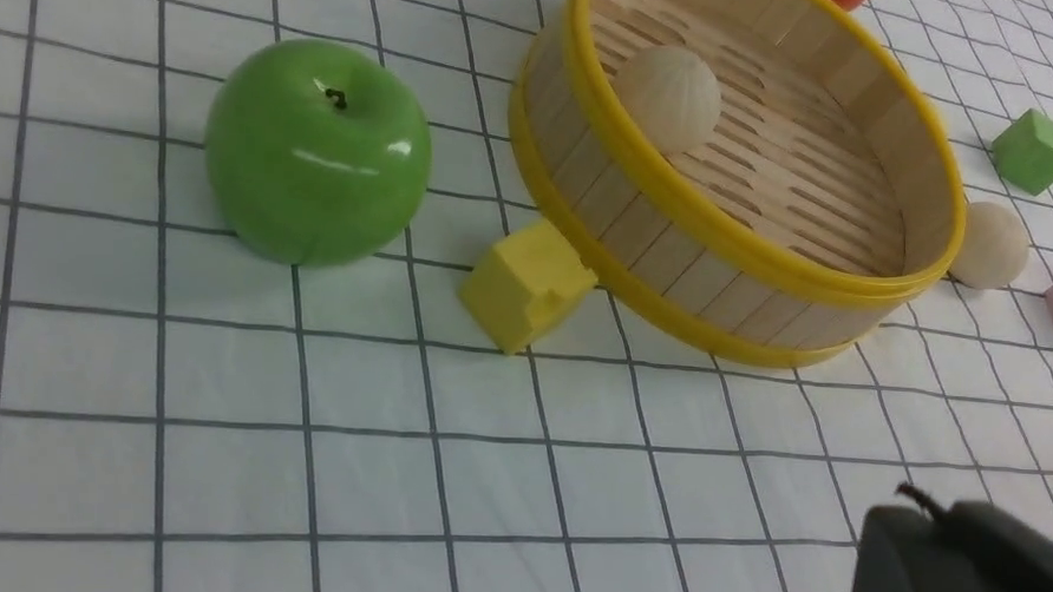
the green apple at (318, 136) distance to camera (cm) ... 36.0
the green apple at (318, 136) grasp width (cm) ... 7.8
